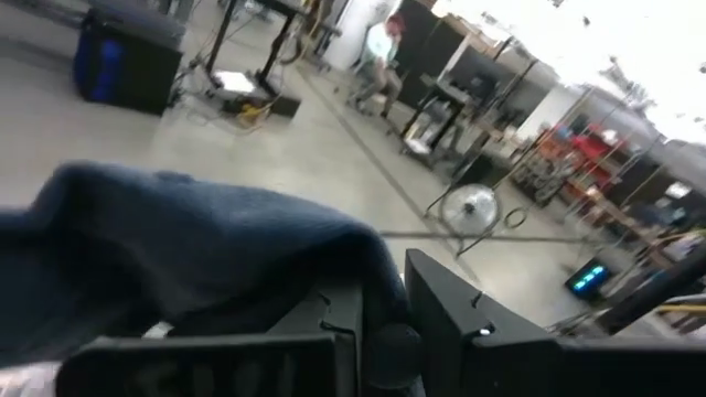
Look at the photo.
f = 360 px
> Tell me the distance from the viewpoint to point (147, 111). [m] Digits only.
2.34
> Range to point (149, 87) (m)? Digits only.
2.25
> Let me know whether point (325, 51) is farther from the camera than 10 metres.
no
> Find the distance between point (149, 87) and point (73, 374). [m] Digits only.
2.67
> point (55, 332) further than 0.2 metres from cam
no
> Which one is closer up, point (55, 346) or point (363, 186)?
point (55, 346)
